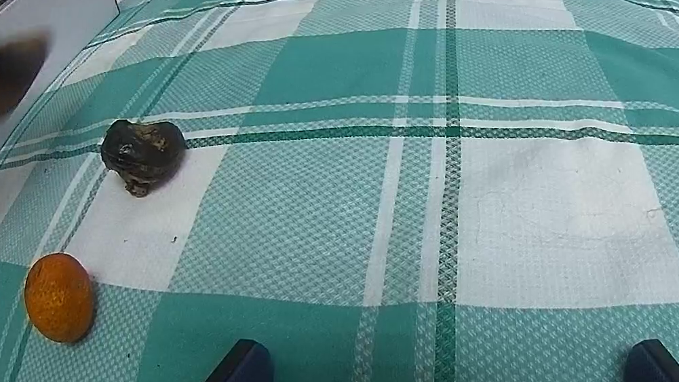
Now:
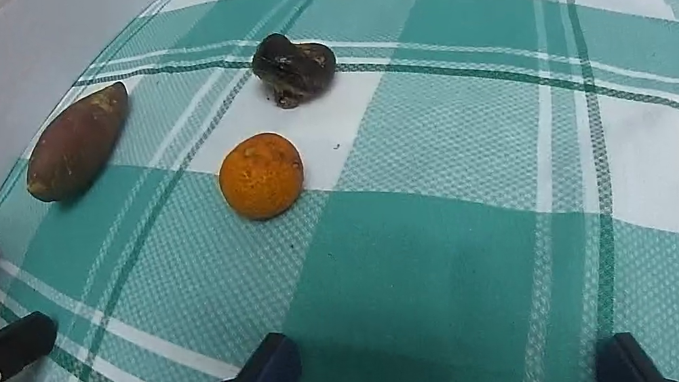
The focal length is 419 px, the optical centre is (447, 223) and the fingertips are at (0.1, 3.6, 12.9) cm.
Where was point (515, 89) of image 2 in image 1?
[362, 146]
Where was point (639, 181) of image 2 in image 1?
[500, 247]
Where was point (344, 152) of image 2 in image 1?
[180, 245]
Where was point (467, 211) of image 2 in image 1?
[285, 313]
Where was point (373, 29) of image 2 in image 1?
[231, 93]
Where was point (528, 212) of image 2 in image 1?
[353, 307]
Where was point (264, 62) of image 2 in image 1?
[106, 154]
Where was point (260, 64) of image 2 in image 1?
[105, 156]
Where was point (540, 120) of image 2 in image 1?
[384, 183]
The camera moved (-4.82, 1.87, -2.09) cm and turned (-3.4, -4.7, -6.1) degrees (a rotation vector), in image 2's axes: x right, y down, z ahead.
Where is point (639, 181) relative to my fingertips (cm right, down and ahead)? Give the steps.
Match in image 1: (500, 247)
Lens distortion: too large to triangulate
Depth ≈ 15.2 cm
Right of the camera ≈ 7.6 cm
Down from the camera ≈ -1.6 cm
Offset = (right, down, depth) - fingertips = (7.6, -1.6, 15.2) - (0.1, 3.6, 12.9) = (7.5, -5.2, 2.3) cm
Between the fingers? no
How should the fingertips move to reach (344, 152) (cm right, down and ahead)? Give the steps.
Match in image 1: (180, 245)
Lens distortion: too large to triangulate
Depth ≈ 16.3 cm
Right of the camera = (x - centre x) * depth / focal length = (344 - 447) * 16.3 / 419 = -4.0 cm
Down from the camera = (y - centre y) * depth / focal length = (152 - 223) * 16.3 / 419 = -2.8 cm
Offset = (right, down, depth) - fingertips = (-4.0, -2.8, 16.3) - (0.1, 3.6, 12.9) = (-4.1, -6.4, 3.4) cm
Between the fingers? no
